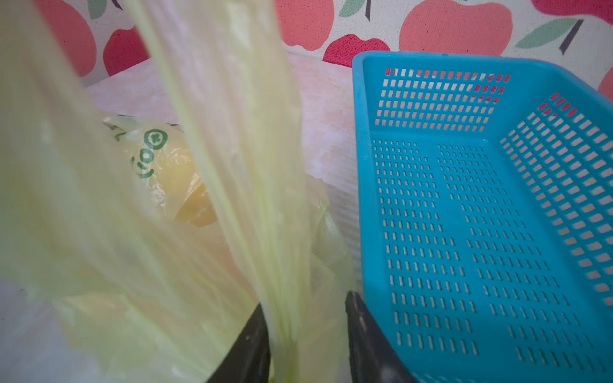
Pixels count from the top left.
> The surface at x=299, y=58 closer than 100 cm to the lens? (yes/no)
yes
> distance from camera to the surface at x=510, y=297? No need to be exact.
21 cm
> Depth reading at the surface at x=333, y=185? No need to be exact.
29 cm
> Would you say the surface at x=422, y=143 lies more than 14 cm from where the camera is? (yes/no)
yes
> Distance of the surface at x=403, y=275 from the lens? No need to be exact.
22 cm
